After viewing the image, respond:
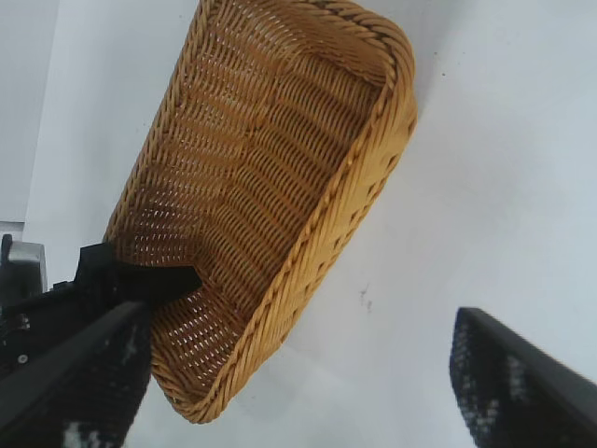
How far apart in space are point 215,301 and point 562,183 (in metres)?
0.27

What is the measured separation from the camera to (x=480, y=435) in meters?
0.11

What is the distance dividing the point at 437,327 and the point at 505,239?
0.07 meters

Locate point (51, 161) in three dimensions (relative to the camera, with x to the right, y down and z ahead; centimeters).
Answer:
(-32.9, -6.8, 63.7)

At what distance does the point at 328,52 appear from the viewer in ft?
1.17

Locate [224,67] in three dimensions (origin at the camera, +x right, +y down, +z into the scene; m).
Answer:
(-0.058, -0.111, 0.364)

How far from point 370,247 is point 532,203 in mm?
107

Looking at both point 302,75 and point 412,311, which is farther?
point 302,75

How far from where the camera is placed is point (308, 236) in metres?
0.27

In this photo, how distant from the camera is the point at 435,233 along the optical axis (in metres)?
0.31

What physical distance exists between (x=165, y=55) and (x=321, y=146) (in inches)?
9.50

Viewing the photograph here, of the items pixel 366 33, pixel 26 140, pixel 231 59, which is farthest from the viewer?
pixel 26 140

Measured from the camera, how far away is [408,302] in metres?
0.32

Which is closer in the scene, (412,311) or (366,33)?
(366,33)

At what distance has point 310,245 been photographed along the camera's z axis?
0.883 ft

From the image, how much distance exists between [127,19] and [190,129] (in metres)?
0.27

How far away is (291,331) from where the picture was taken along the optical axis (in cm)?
37.1

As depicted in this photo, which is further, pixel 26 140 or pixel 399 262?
pixel 26 140

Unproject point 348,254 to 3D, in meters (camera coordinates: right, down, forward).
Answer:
(0.034, 0.030, 0.346)

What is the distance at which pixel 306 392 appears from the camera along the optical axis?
35.7 cm

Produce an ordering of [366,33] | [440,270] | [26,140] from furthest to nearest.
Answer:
1. [26,140]
2. [440,270]
3. [366,33]

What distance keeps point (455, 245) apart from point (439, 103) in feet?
0.31

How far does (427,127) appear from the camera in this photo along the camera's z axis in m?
0.32
